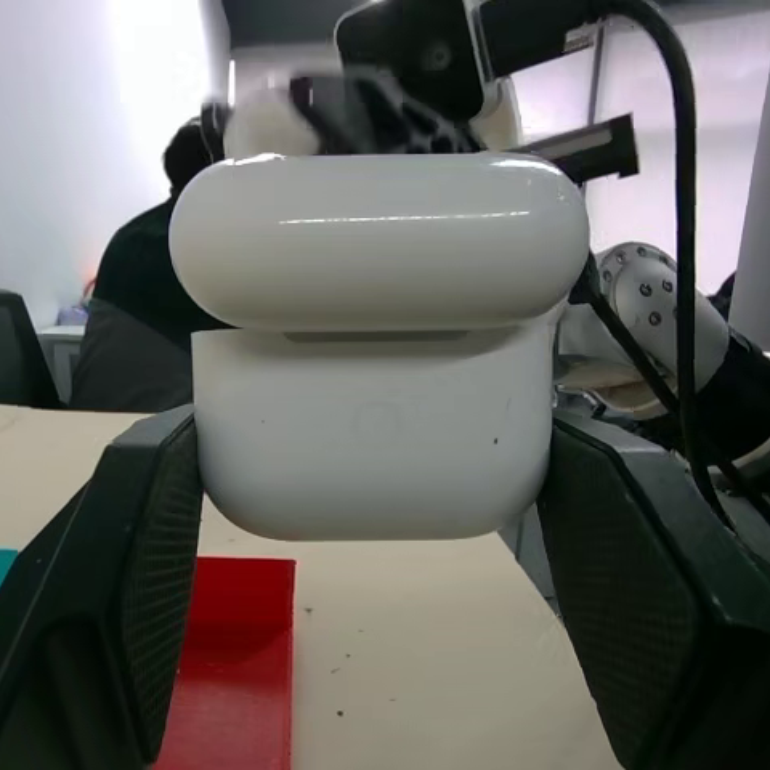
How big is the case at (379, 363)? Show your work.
True size: about 5.0 cm
Edge pixels: (378, 157), (380, 540)
Apparent size = sqrt((380 - 378)^2 + (540 - 157)^2) = 383 px
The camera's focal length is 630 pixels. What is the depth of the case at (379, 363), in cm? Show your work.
Depth = focal length * true size / apparent size = 630 * 5.0 / 383 = 8.2 cm
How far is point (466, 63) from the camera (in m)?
0.190
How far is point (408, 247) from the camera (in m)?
0.072
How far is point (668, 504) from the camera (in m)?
0.065
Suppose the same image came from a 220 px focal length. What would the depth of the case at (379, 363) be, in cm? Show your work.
Depth = focal length * true size / apparent size = 220 * 5.0 / 383 = 2.9 cm
